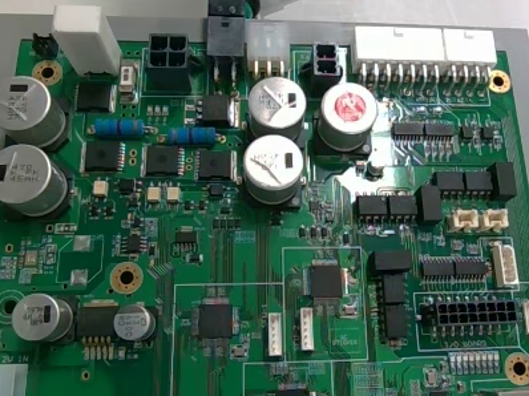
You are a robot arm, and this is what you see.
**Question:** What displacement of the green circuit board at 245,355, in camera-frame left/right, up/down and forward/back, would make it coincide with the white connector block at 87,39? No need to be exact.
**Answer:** Left: 2 inches, up: 4 inches, forward: 0 inches

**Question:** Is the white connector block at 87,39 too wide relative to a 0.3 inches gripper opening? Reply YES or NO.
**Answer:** YES

